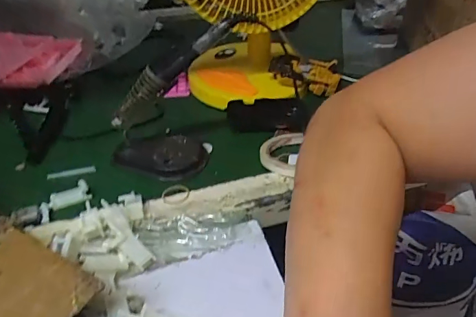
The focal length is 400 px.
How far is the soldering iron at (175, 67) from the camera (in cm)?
44.4
